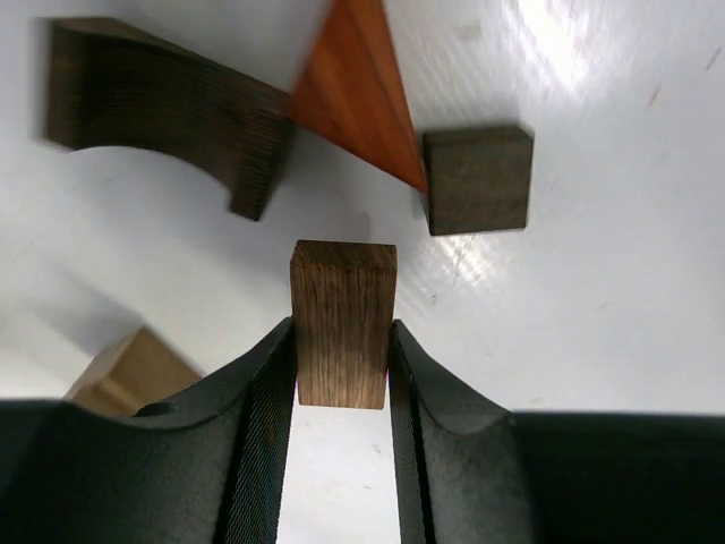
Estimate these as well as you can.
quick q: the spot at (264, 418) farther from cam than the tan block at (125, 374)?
no

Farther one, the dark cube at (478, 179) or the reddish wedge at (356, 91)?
dark cube

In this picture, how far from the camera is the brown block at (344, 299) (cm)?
12.8

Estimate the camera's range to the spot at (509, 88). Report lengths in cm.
13.8

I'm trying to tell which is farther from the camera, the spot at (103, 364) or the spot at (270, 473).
spot at (103, 364)

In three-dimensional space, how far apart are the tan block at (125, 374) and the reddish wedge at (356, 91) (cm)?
13.4

